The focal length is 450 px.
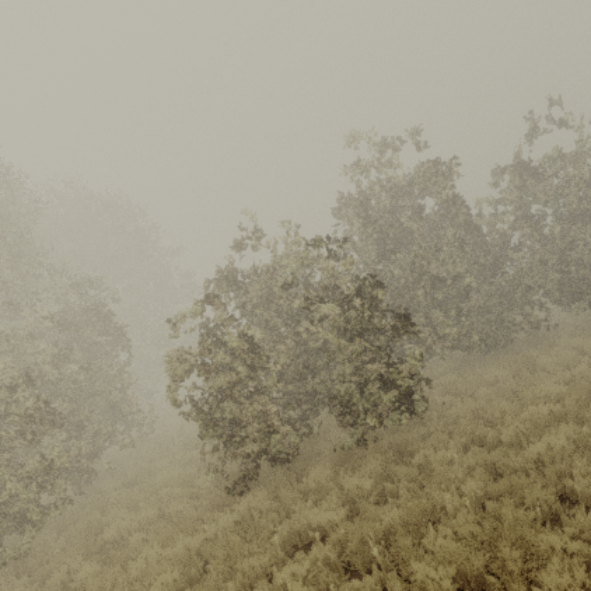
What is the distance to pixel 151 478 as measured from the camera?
39.4 ft

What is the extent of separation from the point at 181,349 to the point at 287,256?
3.46 metres

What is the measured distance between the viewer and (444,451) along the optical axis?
287 inches

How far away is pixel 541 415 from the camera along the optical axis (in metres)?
7.47

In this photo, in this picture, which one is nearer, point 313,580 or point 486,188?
point 313,580

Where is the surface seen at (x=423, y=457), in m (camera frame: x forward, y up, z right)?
(7.57, -2.91, 2.30)

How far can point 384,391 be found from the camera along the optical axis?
27.1ft

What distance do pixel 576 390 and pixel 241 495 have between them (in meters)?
6.61

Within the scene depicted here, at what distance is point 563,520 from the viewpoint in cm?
470

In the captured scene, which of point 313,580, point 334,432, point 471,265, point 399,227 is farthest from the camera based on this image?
point 471,265

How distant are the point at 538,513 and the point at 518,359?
713 cm

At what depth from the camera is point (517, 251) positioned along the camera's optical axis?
1375 cm

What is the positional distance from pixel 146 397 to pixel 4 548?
17648 millimetres

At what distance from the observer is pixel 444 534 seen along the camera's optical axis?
470 centimetres

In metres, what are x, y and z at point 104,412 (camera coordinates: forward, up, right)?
(14.96, -3.93, -6.26)

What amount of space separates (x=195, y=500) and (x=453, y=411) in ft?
19.0

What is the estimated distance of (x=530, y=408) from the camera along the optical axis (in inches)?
293

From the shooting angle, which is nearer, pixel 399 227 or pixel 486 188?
pixel 399 227

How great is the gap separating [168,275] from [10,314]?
19.5 meters

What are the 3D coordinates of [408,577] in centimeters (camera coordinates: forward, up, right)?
(482, -332, 132)

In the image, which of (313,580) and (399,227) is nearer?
(313,580)

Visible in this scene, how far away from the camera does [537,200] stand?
1479 cm

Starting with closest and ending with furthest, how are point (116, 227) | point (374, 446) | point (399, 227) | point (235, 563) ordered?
point (235, 563) < point (374, 446) < point (399, 227) < point (116, 227)
